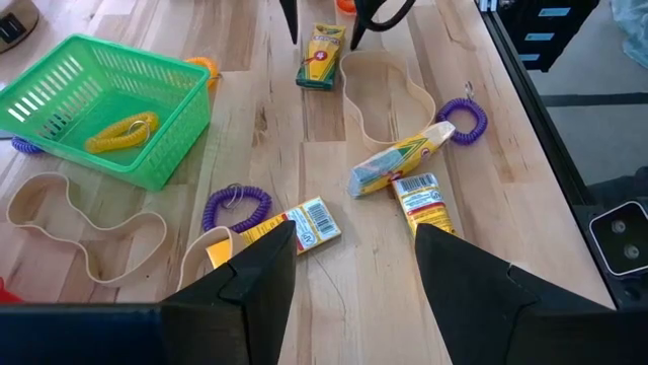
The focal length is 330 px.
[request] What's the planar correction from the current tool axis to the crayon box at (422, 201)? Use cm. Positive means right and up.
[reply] (6.4, -4.3)
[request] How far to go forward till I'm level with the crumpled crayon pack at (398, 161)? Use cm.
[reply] 15.3
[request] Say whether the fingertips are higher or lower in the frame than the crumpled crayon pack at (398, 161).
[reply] lower
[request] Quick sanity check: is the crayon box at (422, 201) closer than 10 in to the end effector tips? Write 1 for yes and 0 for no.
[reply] 1
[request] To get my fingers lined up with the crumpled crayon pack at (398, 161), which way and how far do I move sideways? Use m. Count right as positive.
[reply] 0.046
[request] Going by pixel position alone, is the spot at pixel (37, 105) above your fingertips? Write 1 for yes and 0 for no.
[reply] 1
